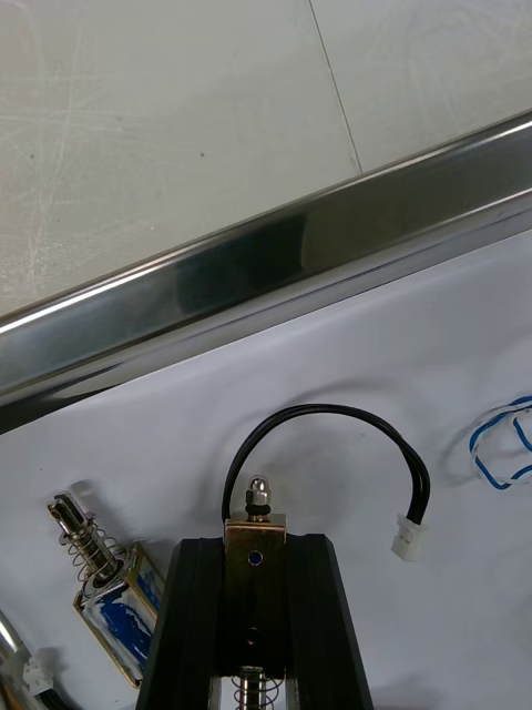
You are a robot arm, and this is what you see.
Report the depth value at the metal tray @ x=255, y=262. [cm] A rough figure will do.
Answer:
It's roughly 7 centimetres from the lens.
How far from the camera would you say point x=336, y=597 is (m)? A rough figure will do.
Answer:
It's roughly 0.08 metres from the lens.
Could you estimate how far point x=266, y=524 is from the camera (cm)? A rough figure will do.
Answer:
It's about 9 centimetres away.
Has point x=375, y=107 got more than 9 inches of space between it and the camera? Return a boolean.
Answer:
false
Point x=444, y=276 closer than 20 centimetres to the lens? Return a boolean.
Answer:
true
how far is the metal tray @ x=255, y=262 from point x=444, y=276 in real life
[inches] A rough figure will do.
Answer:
It's about 2 inches.
